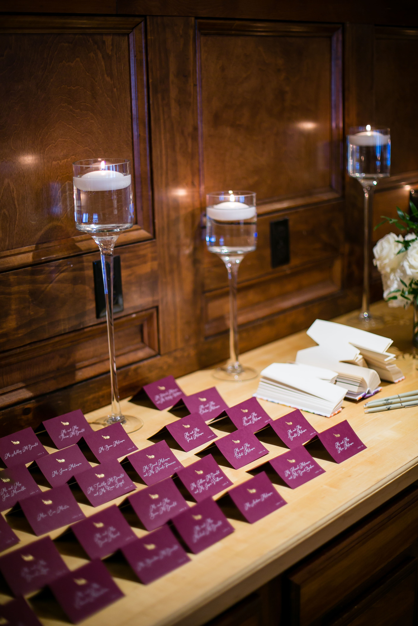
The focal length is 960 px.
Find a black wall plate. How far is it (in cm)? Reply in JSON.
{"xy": [101, 287], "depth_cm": 159.9}
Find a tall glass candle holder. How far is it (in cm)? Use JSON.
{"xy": [104, 230], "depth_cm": 144.4}
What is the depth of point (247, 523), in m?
1.293
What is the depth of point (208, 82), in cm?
171.3
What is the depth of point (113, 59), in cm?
154.6
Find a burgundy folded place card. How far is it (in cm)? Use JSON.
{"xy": [85, 591], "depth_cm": 115.7}
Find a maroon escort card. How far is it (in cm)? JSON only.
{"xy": [51, 509], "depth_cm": 129.2}
